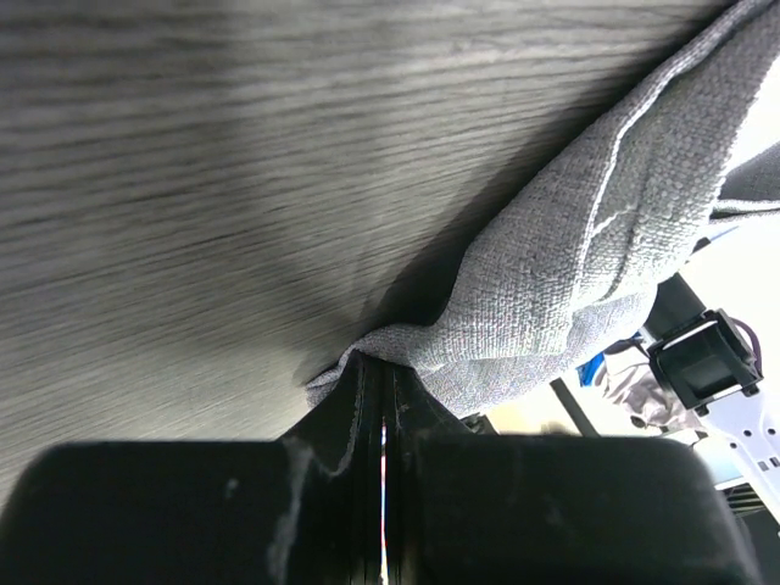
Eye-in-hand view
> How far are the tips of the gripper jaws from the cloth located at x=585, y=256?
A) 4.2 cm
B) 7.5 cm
B
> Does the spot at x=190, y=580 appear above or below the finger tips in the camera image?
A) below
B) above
A
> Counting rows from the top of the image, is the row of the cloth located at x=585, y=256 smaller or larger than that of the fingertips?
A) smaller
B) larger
A
